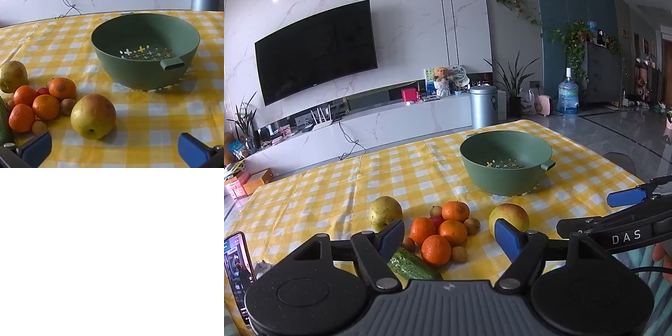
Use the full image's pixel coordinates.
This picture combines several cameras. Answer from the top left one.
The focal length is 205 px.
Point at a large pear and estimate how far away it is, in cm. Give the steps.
Pixel: (93, 116)
Edge pixels: (77, 133), (110, 100)
Apparent size = √((110 - 77)² + (133 - 100)²) = 47 px
Actual size ≈ 6.3 cm
Depth = focal length · actual size / apparent size = 205 · 6.3 / 47 = 27.5 cm
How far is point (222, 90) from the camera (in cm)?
34.0
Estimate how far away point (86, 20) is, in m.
0.640
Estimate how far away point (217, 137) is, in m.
0.268
